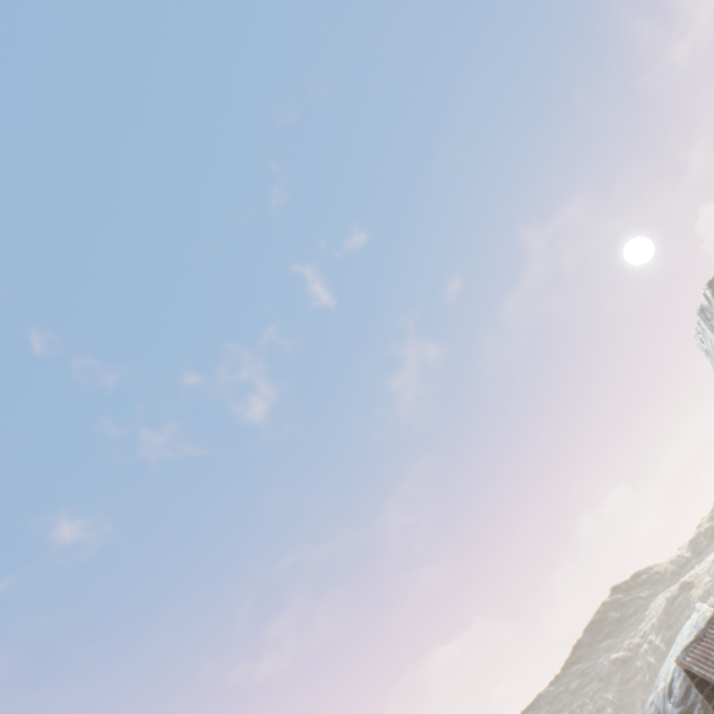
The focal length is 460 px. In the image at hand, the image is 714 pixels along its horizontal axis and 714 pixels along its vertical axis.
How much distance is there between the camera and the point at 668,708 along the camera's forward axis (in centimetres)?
2714

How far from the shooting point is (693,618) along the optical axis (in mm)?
30194

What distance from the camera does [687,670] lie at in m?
14.4

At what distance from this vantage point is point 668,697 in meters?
27.3

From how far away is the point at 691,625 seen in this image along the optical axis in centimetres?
2978
